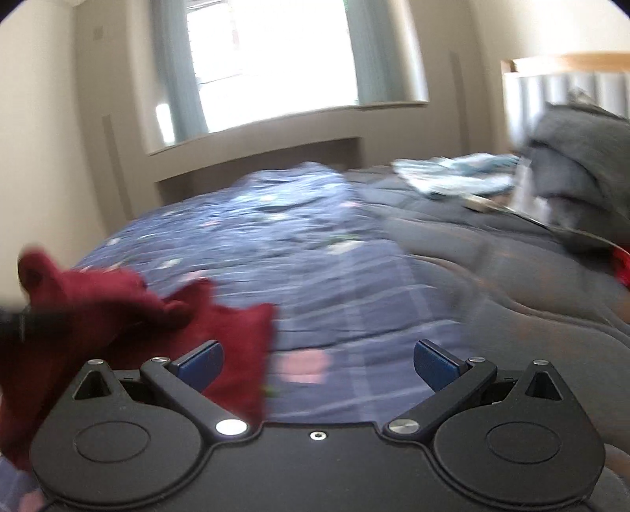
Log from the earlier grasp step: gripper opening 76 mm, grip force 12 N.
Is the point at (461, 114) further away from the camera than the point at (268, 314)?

Yes.

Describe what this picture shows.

A black two-fingered gripper is held over a bed with blue patterned bedding, a red cloth and a grey quilted cover, with a bright window behind.

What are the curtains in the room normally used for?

They are used to block light and give privacy.

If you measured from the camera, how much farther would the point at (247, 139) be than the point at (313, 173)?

0.54 meters.

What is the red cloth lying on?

The blue patterned bedding

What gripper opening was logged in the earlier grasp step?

The logged gripper opening was 76 mm.

